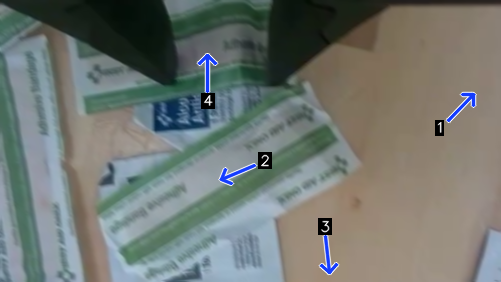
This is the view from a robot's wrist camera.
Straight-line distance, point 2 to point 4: 4.2 centimetres.
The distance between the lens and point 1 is 11.0 centimetres.
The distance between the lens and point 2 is 11.2 centimetres.
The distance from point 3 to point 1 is 7.7 centimetres.
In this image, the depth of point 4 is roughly 11.0 centimetres.
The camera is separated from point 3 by 11.3 centimetres.
